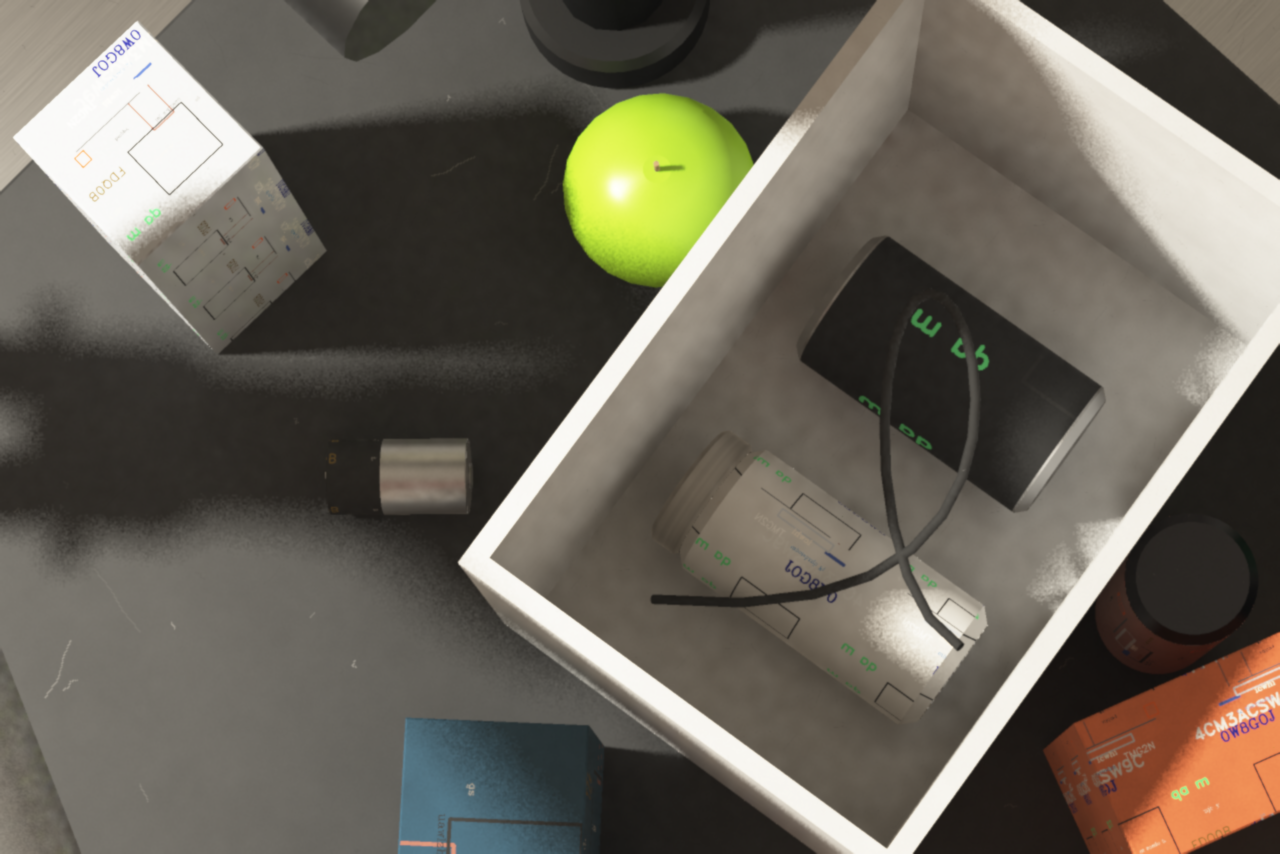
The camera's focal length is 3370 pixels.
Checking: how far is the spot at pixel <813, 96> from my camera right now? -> 4.2 feet
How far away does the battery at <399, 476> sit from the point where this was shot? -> 4.8 feet
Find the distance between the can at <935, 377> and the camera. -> 4.7 feet
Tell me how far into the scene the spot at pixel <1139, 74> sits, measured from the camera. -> 5.0 feet
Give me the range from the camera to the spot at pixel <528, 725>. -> 4.4 feet
